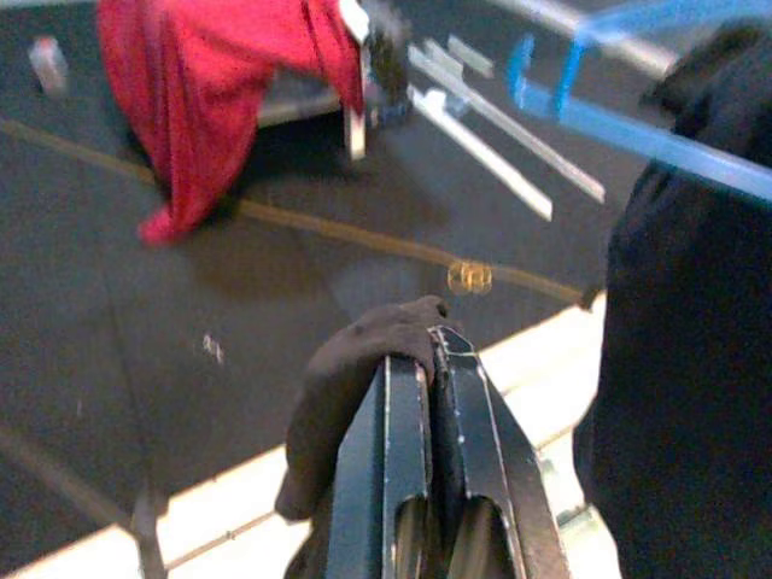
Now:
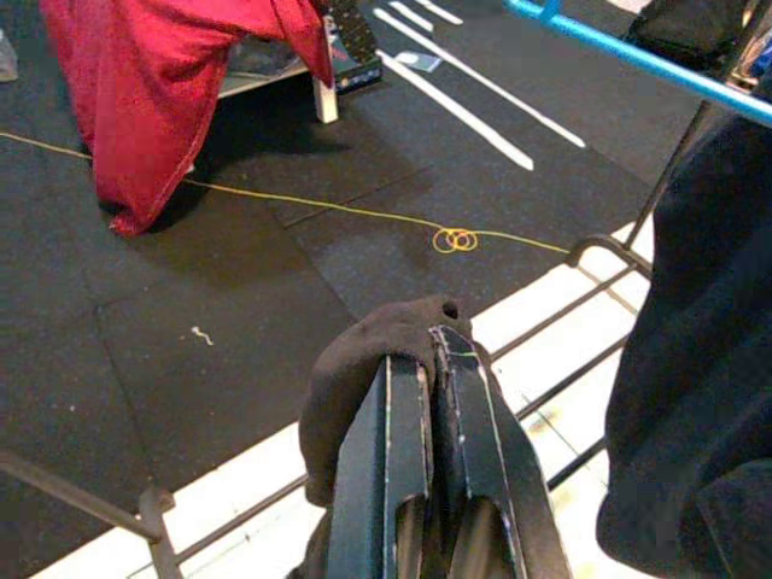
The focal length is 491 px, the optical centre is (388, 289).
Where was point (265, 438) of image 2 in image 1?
[264, 452]
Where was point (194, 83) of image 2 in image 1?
[233, 106]
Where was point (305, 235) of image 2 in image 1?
[323, 257]
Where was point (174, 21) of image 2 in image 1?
[219, 48]
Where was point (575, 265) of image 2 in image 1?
[588, 309]
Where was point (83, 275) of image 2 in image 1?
[105, 276]
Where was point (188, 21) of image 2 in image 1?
[232, 49]
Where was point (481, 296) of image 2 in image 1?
[491, 330]
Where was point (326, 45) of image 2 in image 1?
[360, 78]
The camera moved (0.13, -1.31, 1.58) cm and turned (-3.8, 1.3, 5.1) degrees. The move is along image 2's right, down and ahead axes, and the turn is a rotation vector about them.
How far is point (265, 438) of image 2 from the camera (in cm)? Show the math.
Match in image 1: (264, 452)
Lens distortion: small
Corrected for the turn = (264, 452) rotated by (3.8, -1.3, -5.1) degrees = (268, 428)
Parallax in y = 428 - 438 = -10 px
Pixels from centre = 428 - 289 = 139 px
Depth = (focal length * move down - pixels from centre * move ahead) / parallax = (491 * (-1.31) - 139 * 1.58) / (-10) = (-643.21 - 219.62) / (-10) = -862.83 / (-10) = 86.3 cm
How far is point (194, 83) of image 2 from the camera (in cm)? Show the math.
Match in image 1: (233, 106)
Lens distortion: small
Corrected for the turn = (233, 106) rotated by (3.8, -1.3, -5.1) degrees = (199, 82)
Parallax in x = 199 - 194 = 5 px, too small to triangulate
Estimated depth: about 98.5 cm
